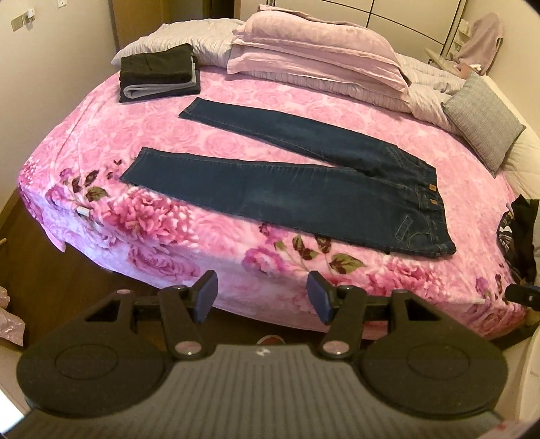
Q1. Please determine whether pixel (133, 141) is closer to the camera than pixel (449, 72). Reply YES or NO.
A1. YES

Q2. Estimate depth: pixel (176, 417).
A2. 36 millimetres

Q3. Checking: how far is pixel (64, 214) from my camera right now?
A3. 558 millimetres

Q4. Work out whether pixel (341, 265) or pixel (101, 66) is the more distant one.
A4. pixel (101, 66)

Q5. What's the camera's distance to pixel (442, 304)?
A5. 478 millimetres

